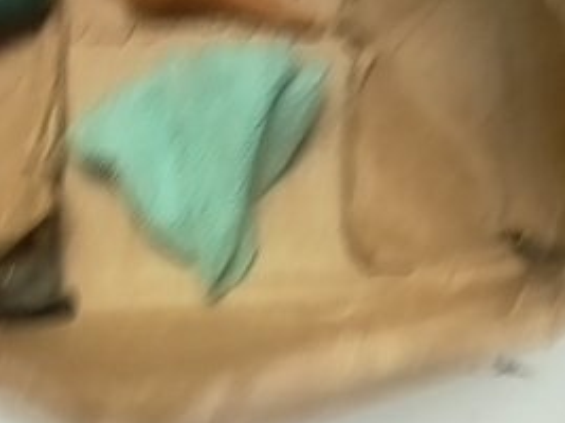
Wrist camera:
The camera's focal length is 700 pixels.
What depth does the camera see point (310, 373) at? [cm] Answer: Approximately 12.0 centimetres.
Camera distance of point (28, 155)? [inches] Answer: 9.5 inches or so.
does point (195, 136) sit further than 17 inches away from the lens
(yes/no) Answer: No
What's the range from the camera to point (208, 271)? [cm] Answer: About 23.0 centimetres.
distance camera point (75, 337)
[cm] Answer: 22.4 centimetres from the camera.
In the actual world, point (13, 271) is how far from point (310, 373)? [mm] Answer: It comes to 143 millimetres.
